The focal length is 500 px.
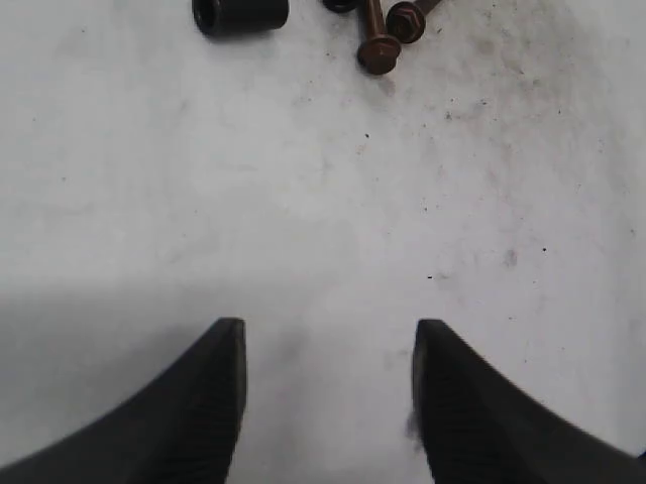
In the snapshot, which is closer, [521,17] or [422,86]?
[422,86]

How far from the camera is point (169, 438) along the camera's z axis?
0.226 feet

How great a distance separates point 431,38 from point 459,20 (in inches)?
1.06

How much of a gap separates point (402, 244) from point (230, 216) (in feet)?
0.241

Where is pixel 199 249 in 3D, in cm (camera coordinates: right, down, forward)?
(-3.6, 0.8, 14.5)

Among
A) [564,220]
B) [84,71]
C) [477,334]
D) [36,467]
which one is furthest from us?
[564,220]

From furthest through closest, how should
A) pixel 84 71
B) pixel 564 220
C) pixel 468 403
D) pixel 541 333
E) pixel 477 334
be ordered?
pixel 564 220, pixel 541 333, pixel 477 334, pixel 84 71, pixel 468 403

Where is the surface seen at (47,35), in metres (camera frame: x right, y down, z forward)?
(-0.071, -0.048, 0.130)

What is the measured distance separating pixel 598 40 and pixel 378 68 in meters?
0.217

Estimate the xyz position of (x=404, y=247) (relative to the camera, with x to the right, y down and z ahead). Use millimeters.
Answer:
(31, 11, 195)

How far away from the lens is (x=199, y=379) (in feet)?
0.284

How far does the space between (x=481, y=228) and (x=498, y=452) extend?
0.166 m

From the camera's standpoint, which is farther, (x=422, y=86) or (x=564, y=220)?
(x=564, y=220)

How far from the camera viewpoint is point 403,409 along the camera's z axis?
18.1 centimetres

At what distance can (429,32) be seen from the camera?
0.227 m

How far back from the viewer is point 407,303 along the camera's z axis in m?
0.191

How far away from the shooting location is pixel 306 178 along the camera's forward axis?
0.172 meters

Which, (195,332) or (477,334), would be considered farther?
(477,334)

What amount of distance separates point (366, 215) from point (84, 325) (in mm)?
101

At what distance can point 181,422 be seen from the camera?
0.242ft

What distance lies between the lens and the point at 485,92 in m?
0.246

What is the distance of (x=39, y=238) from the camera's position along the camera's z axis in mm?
121
